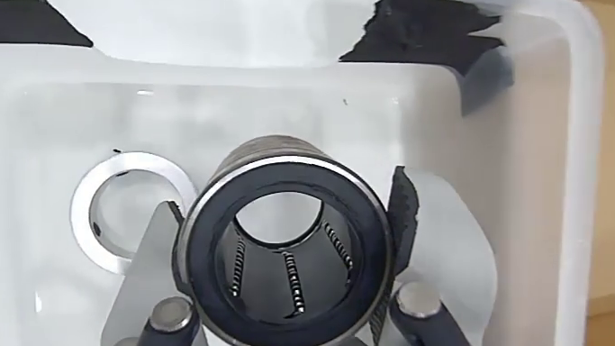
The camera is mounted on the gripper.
Wider than 30 mm? I mean the linear bearing at (x=294, y=337). Answer yes or no. -> yes
At what distance from the camera does the linear bearing at (x=294, y=337) appear? -> around 108 mm
